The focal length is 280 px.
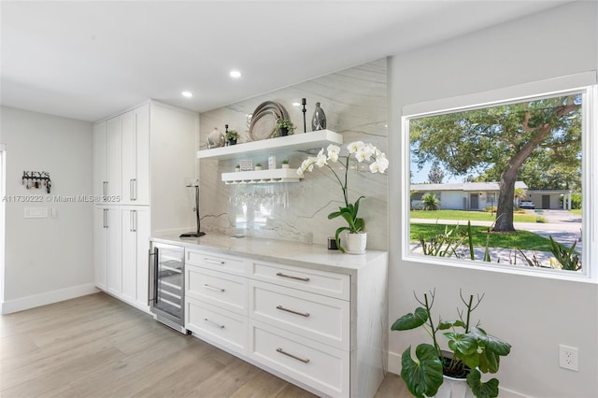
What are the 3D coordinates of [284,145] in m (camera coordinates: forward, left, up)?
(2.38, 0.12, 0.46)

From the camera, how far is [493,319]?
5.82 ft

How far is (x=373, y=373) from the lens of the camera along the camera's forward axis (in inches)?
72.7

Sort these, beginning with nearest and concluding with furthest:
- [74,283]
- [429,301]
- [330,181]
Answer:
[429,301] → [330,181] → [74,283]

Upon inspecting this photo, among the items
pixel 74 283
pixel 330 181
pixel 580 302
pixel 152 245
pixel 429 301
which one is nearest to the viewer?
pixel 580 302

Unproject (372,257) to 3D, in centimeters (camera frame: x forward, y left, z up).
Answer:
(195, -52, -41)

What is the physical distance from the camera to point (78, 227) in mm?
3838

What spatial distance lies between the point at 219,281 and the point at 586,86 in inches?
108

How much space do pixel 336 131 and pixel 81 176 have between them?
3.70 metres

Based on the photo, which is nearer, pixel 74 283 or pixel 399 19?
pixel 399 19

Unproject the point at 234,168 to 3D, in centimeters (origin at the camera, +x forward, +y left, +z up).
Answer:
(315, 73, 35)

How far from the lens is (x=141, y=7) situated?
5.16ft

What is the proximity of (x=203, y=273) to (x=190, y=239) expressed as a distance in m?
0.47

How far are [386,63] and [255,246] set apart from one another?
6.03ft

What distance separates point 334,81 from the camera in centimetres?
242

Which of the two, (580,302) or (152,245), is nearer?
(580,302)

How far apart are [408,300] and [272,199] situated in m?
1.55

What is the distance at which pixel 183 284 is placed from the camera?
8.55 ft

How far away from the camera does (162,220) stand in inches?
123

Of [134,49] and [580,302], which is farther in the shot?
[134,49]

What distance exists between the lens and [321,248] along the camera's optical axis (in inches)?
90.8

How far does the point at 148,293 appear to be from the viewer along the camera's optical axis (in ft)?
9.93

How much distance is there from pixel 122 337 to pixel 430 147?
323 centimetres
